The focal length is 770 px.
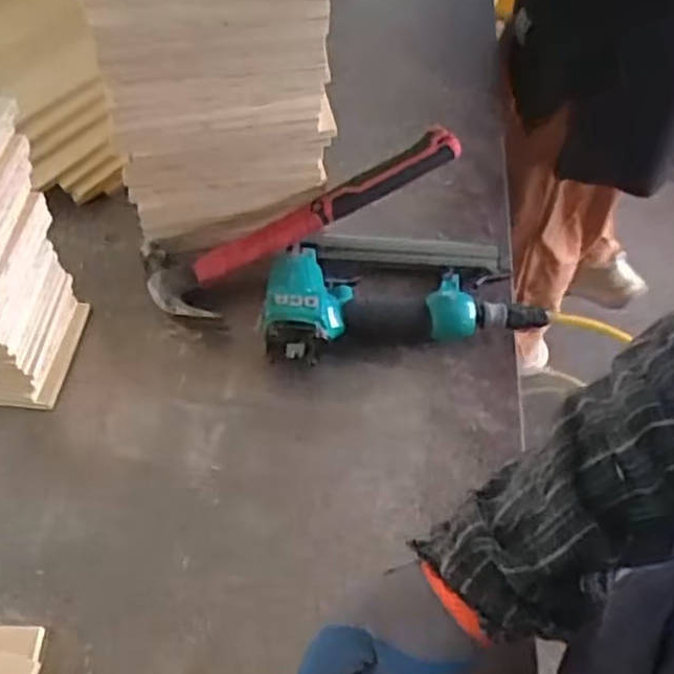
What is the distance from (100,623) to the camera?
58.4 centimetres

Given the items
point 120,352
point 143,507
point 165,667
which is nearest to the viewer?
point 165,667

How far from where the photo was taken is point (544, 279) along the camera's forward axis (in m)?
1.321

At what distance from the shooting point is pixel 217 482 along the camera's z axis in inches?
25.33

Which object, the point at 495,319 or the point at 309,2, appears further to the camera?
the point at 495,319

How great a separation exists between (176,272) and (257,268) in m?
0.104

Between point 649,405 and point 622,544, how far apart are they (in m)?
0.089

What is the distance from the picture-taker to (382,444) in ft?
2.220

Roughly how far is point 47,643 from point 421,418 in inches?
13.82

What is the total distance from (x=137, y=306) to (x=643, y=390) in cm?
49.3

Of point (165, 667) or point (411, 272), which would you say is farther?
point (411, 272)

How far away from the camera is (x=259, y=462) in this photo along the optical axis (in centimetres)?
65.9

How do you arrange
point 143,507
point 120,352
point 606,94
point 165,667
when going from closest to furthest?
point 165,667 < point 143,507 < point 120,352 < point 606,94

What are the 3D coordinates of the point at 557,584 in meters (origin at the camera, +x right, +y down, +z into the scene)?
(0.126, 0.141, 0.445)

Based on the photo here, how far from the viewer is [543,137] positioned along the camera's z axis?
3.390 feet

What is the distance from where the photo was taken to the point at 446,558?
0.440 meters

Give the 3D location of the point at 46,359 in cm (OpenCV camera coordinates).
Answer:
(-26.7, 2.1, 70.0)

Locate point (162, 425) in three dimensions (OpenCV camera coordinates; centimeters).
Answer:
(-15.4, 7.8, 67.4)

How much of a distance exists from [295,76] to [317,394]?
0.277m

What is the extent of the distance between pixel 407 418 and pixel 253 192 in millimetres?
264

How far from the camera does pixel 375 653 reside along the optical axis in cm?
45.1

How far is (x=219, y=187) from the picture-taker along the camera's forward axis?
73.2 cm

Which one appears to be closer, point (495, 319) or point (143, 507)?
point (143, 507)
